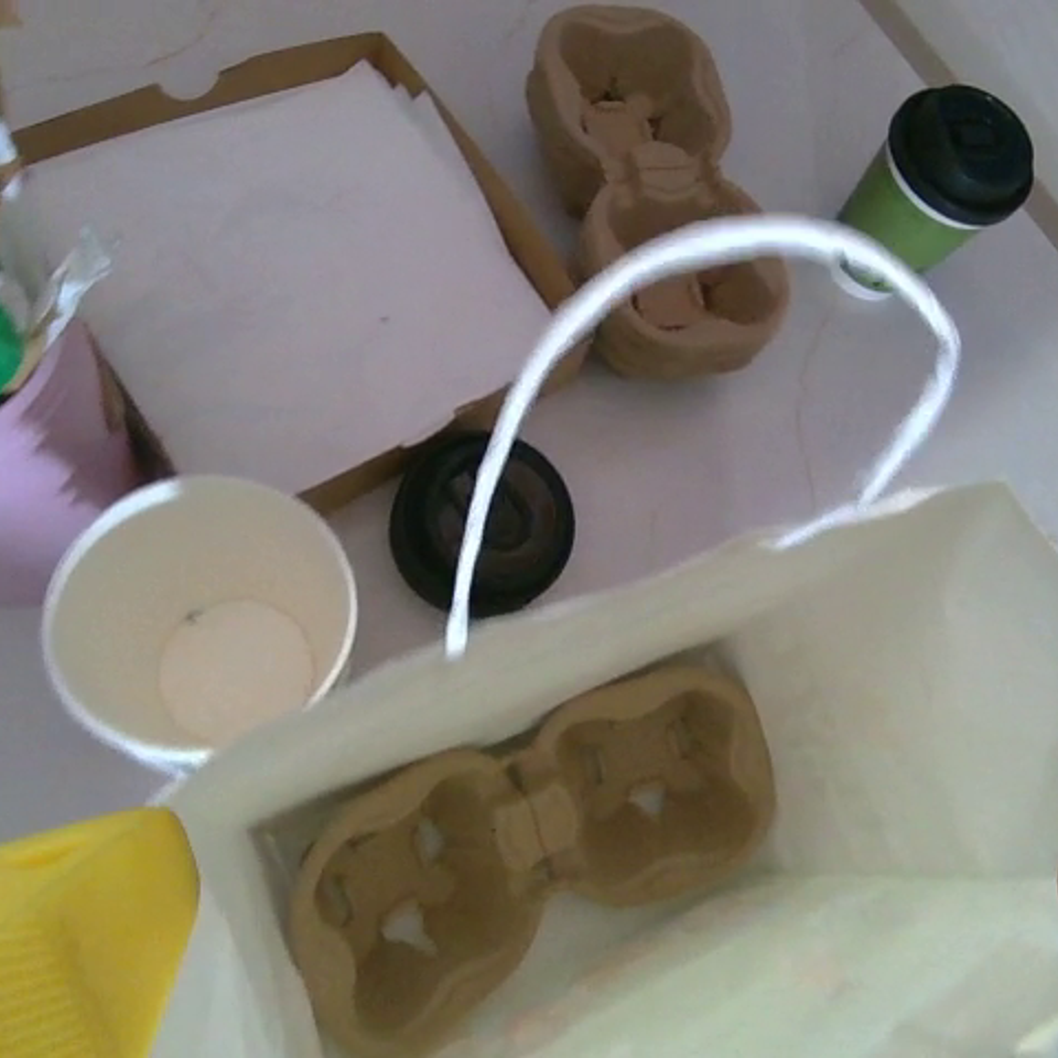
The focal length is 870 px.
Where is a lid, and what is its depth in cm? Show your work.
Pixel: (959, 148)
Opposite edges: (909, 97), (1018, 206)
Size in the image = √((1018 − 909)² + (206 − 97)²) = 154 px
Real size ≈ 8.7 cm
Depth = focal length × real size ÷ size in the image = 870 × 8.7 ÷ 154 = 49.1 cm
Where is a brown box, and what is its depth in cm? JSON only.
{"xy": [289, 67], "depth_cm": 45.5}
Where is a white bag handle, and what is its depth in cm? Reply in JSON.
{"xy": [730, 241], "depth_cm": 46.8}
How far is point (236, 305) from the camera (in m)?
0.423
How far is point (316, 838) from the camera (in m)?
0.327
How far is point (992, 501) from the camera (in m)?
0.225
